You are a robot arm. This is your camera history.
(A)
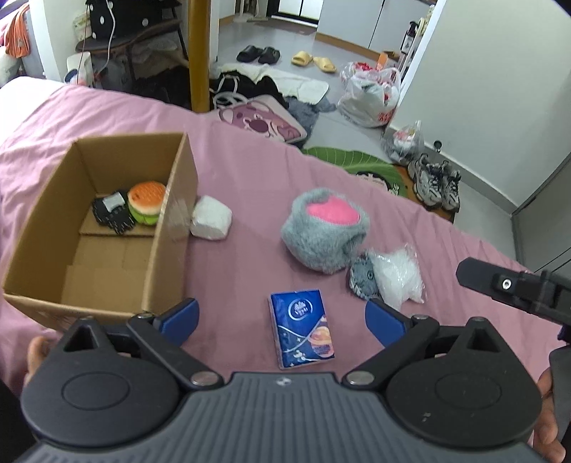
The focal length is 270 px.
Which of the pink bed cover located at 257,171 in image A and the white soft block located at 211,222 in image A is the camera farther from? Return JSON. {"answer": "pink bed cover"}
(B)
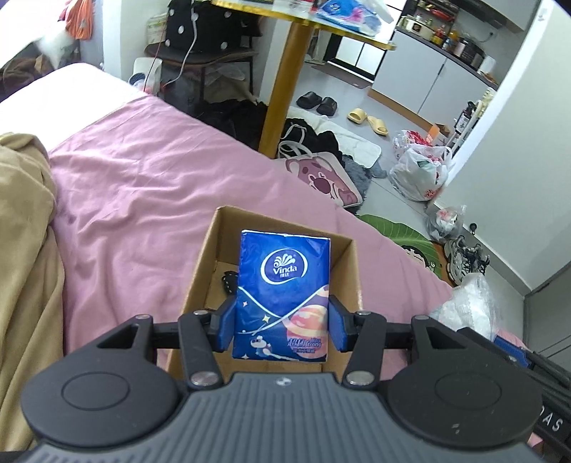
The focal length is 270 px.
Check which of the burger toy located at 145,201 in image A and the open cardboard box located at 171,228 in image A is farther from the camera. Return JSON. {"answer": "burger toy"}
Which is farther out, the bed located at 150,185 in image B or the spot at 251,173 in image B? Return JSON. {"answer": "spot at 251,173 in image B"}
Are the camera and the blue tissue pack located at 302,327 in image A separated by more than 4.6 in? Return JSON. {"answer": true}
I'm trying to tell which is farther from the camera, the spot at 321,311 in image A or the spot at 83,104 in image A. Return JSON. {"answer": "spot at 83,104 in image A"}
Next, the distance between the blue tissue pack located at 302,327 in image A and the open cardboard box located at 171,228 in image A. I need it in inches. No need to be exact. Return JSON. {"answer_in": 6}
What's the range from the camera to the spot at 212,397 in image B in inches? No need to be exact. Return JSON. {"answer_in": 2}
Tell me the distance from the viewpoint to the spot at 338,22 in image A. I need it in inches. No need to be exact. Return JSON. {"answer_in": 64}
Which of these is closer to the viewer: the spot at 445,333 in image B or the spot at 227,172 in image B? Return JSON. {"answer": "spot at 445,333 in image B"}
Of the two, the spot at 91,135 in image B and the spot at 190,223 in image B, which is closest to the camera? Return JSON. {"answer": "spot at 190,223 in image B"}
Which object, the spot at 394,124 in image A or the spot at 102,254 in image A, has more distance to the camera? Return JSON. {"answer": "spot at 394,124 in image A"}
